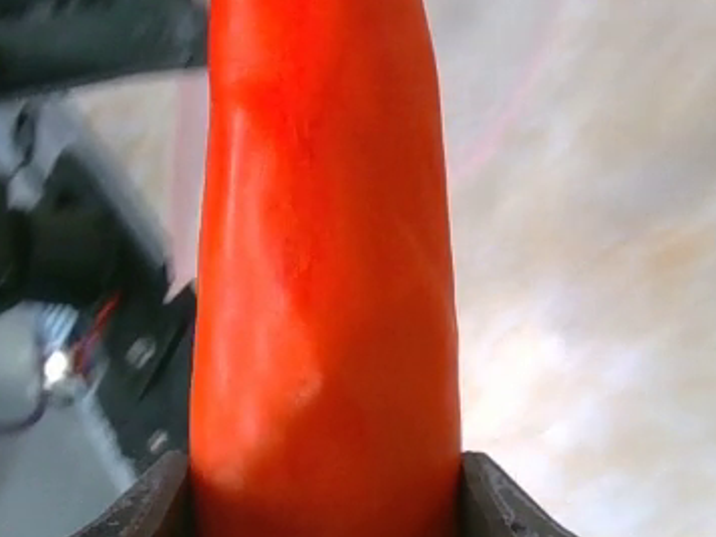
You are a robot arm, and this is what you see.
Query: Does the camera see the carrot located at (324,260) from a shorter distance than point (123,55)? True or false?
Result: True.
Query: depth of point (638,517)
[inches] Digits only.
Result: 12
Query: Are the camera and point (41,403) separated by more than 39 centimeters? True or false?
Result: True.
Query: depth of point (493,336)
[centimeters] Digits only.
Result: 36
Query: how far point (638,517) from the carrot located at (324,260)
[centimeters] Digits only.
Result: 23
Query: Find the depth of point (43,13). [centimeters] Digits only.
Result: 24
